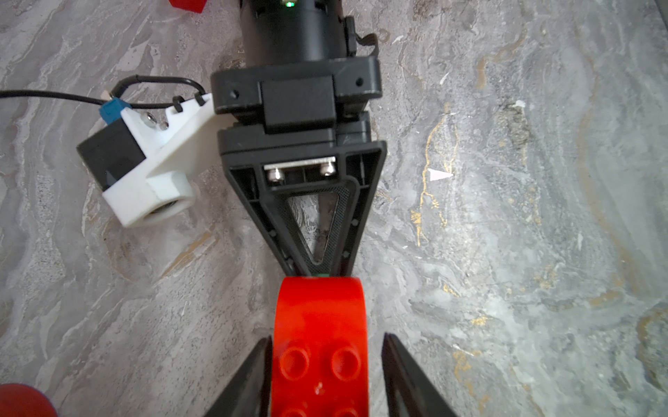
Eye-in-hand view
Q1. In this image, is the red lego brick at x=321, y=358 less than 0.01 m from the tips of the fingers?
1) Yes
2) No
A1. 2)

